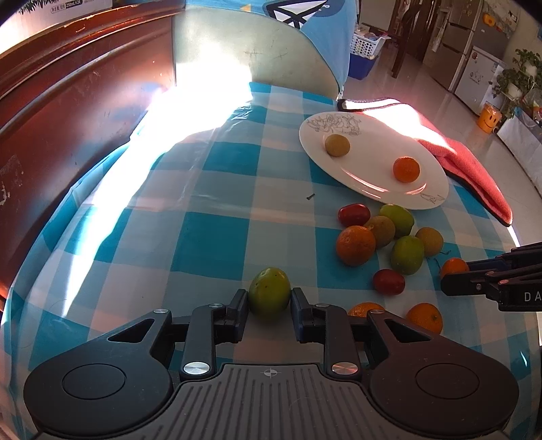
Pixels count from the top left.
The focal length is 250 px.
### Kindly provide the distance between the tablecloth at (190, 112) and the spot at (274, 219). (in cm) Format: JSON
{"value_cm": 23.7}

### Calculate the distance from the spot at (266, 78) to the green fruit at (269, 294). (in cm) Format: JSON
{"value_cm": 41.1}

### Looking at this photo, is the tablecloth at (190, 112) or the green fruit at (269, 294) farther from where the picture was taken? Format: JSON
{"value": "tablecloth"}

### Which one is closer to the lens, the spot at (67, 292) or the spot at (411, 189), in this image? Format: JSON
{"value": "spot at (67, 292)"}

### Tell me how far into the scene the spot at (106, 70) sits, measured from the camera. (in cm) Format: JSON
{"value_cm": 19.7}

